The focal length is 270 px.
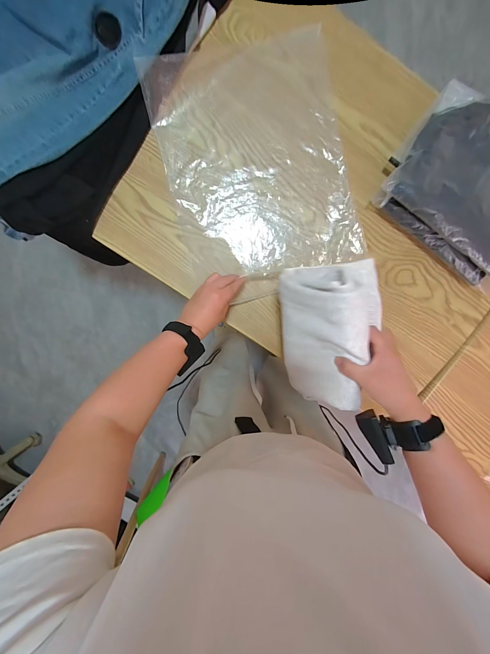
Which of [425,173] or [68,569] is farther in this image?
[425,173]

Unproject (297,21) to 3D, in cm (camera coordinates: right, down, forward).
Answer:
(9.7, -56.1, 48.8)

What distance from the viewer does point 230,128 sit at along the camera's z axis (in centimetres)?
50.8

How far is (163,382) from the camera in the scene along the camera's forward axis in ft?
1.229

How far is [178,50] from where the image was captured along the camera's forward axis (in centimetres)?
46.7

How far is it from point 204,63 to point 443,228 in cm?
53.2

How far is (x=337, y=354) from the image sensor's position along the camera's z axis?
382 mm

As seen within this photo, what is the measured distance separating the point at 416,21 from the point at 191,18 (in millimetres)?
1244

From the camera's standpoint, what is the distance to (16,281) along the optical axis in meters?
1.339

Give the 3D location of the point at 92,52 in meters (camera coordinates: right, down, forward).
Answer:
(-0.263, -0.471, 0.456)

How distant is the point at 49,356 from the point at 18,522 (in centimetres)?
136.4

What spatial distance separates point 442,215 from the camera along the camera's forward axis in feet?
1.516

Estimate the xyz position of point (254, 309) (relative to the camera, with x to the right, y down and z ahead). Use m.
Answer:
(0.021, -0.036, 0.561)

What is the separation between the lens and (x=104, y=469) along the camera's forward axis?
0.254 meters

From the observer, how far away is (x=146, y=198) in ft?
1.723

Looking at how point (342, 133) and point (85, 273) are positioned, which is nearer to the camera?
point (342, 133)

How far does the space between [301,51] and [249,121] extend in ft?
0.511

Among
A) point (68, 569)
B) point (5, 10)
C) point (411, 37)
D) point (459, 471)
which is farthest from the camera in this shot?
point (411, 37)

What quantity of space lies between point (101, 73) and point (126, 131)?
0.301 feet

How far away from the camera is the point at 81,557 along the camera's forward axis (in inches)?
6.70

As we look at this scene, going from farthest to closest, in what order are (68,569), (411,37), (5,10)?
(411,37) → (5,10) → (68,569)

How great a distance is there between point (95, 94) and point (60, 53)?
7.8 cm

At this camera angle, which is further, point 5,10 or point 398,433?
point 5,10
